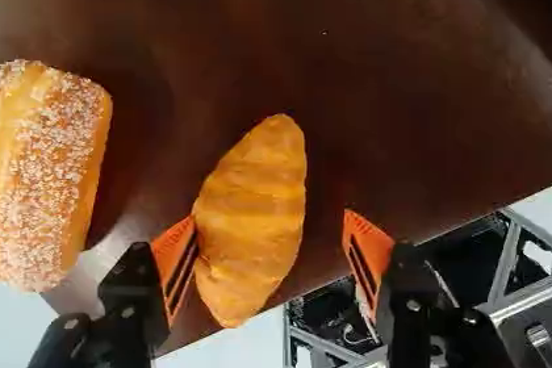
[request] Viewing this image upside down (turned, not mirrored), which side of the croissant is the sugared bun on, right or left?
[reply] right
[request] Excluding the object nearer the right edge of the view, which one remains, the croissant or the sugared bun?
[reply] the sugared bun
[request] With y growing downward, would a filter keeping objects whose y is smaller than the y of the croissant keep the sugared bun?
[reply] yes
